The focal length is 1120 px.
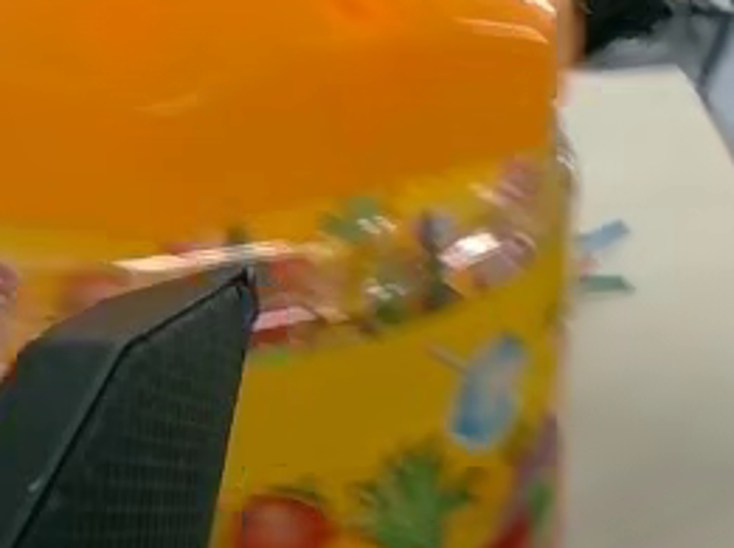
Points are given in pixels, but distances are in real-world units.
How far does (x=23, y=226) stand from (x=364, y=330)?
4.6 cm

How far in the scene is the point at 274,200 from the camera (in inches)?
5.84

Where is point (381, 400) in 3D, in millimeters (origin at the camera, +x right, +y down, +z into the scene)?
(2, 18, 164)

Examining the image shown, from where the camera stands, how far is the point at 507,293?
6.70 inches

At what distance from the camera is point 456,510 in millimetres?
179

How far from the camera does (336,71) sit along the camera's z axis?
0.482ft

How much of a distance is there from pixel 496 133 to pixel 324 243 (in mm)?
30

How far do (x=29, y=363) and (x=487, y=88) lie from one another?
0.09 m

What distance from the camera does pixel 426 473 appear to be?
172 mm

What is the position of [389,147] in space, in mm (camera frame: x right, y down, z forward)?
(3, -17, 152)

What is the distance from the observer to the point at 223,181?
146 mm

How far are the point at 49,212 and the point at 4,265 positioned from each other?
10 mm

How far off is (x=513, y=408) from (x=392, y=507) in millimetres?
25

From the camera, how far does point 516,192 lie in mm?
166

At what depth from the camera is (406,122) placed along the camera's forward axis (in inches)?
5.98

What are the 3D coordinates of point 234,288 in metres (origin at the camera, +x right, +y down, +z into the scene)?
(-0.011, 0.001, 0.100)

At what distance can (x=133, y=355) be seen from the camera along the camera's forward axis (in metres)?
0.08
